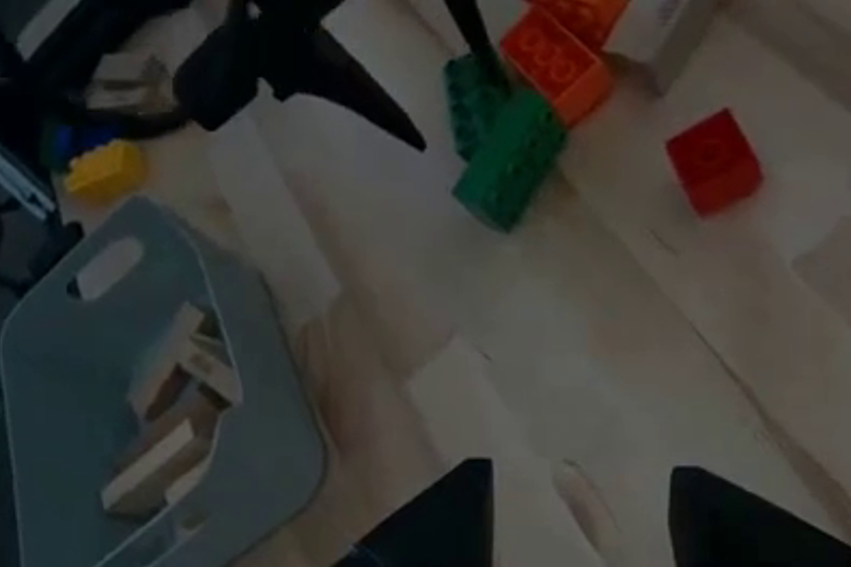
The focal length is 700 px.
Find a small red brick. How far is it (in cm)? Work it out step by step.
Position in the image: (716, 160)
Endpoints: (693, 126), (735, 201)
Apparent size = sqrt((735 - 693)**2 + (201 - 126)**2) = 86 px
Physical size ~ 3.8 cm
Depth = focal length * physical size / apparent size = 700 * 3.8 / 86 = 30.9 cm
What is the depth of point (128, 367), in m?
0.469
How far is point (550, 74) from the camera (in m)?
0.363
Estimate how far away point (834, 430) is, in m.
0.270
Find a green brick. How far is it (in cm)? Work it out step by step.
Position in the image: (509, 169)
Endpoints: (479, 219), (548, 104)
Apparent size = sqrt((548 - 479)**2 + (219 - 104)**2) = 134 px
Physical size ~ 6.6 cm
Depth = focal length * physical size / apparent size = 700 * 6.6 / 134 = 34.5 cm
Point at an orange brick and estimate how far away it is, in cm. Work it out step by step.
Position in the image: (563, 67)
Endpoints: (533, 84), (578, 44)
Apparent size = sqrt((578 - 533)**2 + (84 - 44)**2) = 60 px
Physical size ~ 3.0 cm
Depth = focal length * physical size / apparent size = 700 * 3.0 / 60 = 35.0 cm
